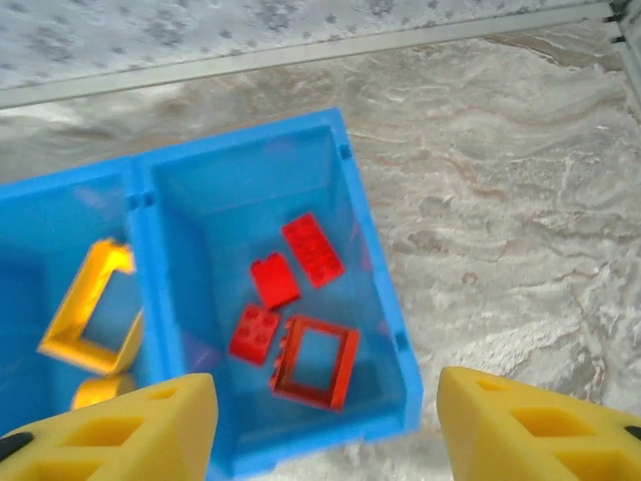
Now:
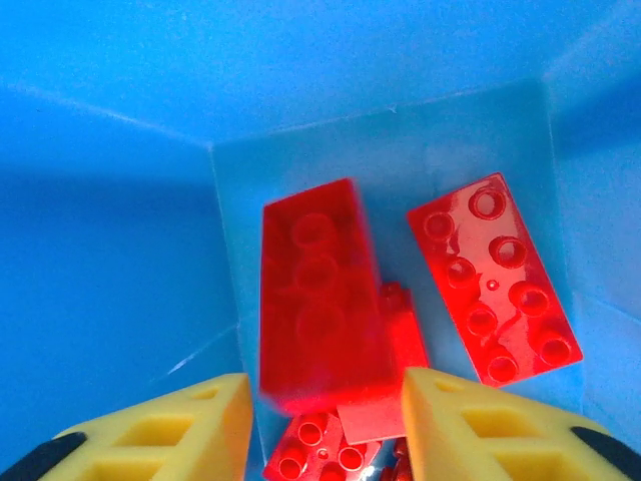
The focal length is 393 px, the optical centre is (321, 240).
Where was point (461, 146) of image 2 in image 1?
[307, 204]
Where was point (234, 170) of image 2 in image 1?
[220, 220]
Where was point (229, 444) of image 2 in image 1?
on the gripper
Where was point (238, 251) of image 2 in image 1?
[223, 252]
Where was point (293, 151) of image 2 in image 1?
[245, 210]
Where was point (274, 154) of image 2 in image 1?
[237, 212]
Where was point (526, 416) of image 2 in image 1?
on the gripper
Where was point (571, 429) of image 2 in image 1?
on the gripper
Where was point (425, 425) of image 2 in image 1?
on the gripper
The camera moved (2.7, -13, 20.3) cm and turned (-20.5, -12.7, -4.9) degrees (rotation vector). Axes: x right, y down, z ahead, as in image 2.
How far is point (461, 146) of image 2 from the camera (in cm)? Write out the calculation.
Same point in image 1: (307, 204)
Lens distortion: small
Corrected for the turn = (307, 204) rotated by (20.5, 12.7, 4.9) degrees = (409, 51)
Disparity in y = 51 - 146 = -95 px
Pixels from centre = 51 - 240 = -189 px
Depth = (focal length * move down - pixels from centre * move ahead) / disparity = (393 * (-13) - (-189) * 20.3) / (-95) = (-5109 - (-3836.7)) / (-95) = -1272.3 / (-95) = 13.4 cm
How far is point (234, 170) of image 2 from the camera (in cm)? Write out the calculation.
Same point in image 1: (220, 220)
Lens distortion: small
Corrected for the turn = (220, 220) rotated by (20.5, 12.7, 4.9) degrees = (314, 67)
Disparity in y = 67 - 170 = -103 px
Pixels from centre = 67 - 240 = -173 px
Depth = (focal length * move down - pixels from centre * move ahead) / disparity = (393 * (-13) - (-173) * 20.3) / (-103) = (-5109 - (-3511.9)) / (-103) = -1597.1 / (-103) = 15.5 cm
